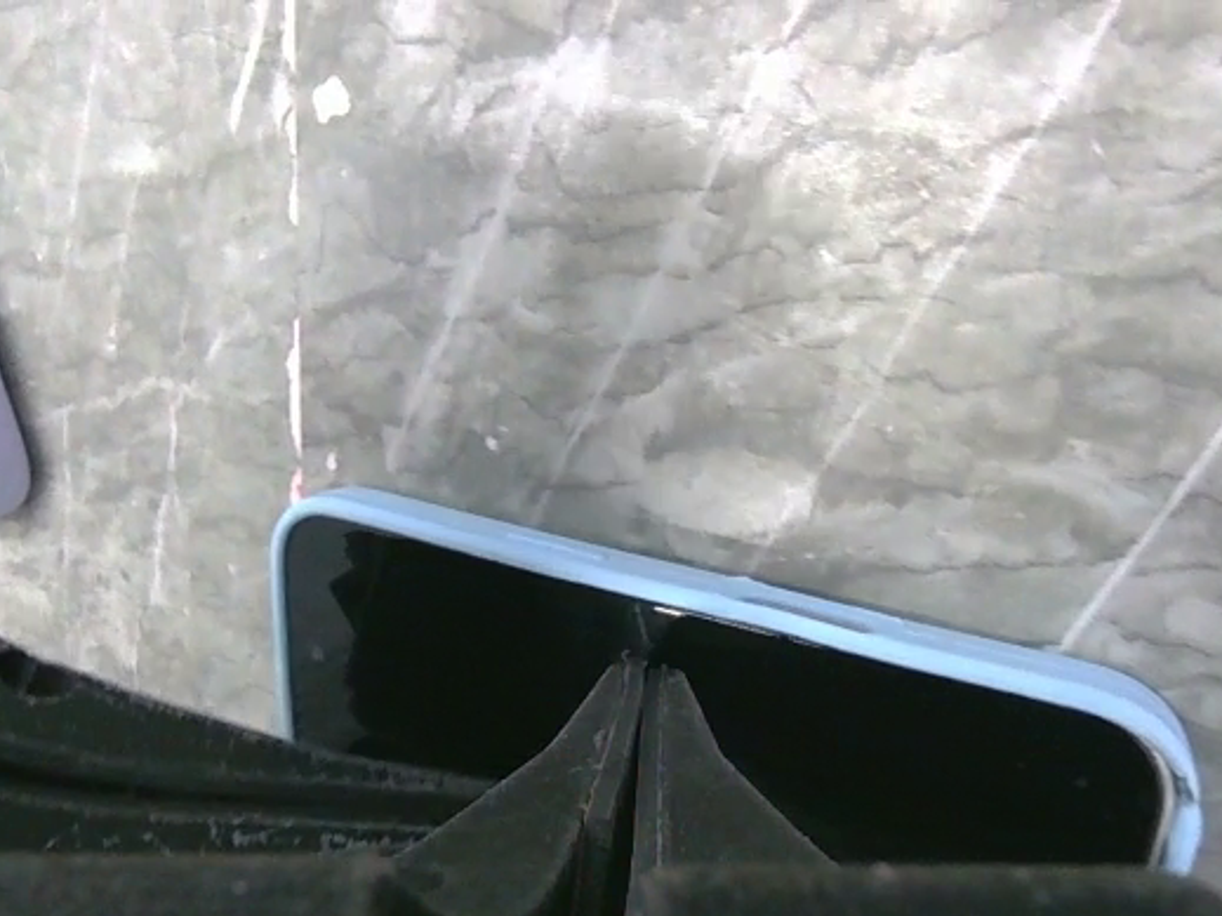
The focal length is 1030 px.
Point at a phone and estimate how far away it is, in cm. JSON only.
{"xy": [935, 742], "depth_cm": 13.9}
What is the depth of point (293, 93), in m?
0.166
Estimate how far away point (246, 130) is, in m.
0.173
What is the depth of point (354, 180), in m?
0.166
